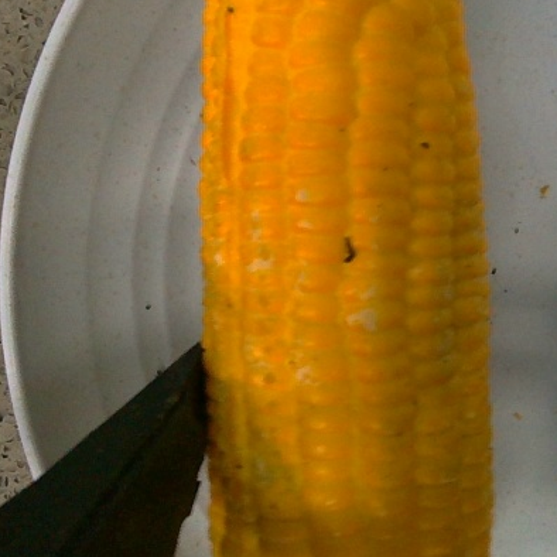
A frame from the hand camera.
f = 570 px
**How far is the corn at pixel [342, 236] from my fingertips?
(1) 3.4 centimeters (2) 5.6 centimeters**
(1) 3.4 centimeters

